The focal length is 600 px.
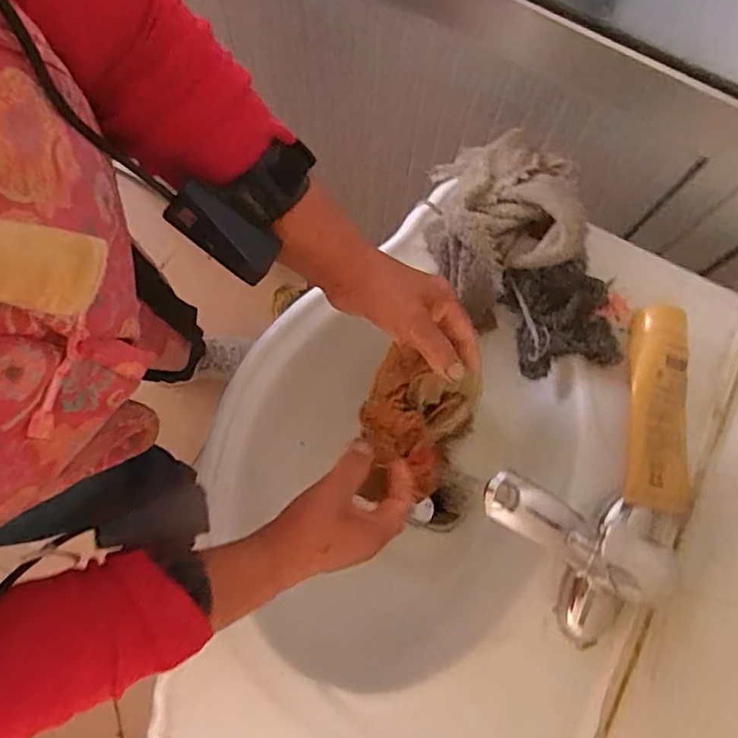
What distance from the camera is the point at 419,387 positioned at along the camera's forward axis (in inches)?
18.83

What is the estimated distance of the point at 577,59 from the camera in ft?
1.701

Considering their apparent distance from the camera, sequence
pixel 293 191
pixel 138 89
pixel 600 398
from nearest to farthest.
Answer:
pixel 138 89, pixel 293 191, pixel 600 398

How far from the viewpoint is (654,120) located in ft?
1.757

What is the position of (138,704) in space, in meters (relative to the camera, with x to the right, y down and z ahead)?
(-0.490, 0.716, 1.286)

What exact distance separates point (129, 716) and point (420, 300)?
4.198 ft

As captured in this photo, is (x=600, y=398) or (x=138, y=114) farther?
(x=600, y=398)

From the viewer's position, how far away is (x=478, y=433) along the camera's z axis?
70.4 cm

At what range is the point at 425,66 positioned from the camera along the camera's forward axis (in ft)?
1.999

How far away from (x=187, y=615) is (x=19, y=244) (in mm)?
251

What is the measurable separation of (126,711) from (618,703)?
116.0 centimetres

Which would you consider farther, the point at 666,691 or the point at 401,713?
the point at 401,713

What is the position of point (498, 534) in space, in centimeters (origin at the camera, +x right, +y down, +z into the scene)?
(13.4, 17.1, 62.2)

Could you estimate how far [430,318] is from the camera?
0.431 meters

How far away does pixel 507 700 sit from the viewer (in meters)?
0.499

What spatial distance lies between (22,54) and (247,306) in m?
1.041

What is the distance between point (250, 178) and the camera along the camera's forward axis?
1.264ft

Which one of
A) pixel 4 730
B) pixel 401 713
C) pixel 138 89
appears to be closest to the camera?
pixel 4 730

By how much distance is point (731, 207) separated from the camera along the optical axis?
58.1cm

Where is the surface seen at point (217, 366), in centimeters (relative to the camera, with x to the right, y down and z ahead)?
(-30.7, -0.5, 121.9)

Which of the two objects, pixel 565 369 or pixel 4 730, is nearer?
pixel 4 730

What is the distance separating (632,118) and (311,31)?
0.340m

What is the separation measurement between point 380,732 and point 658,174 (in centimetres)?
56.6
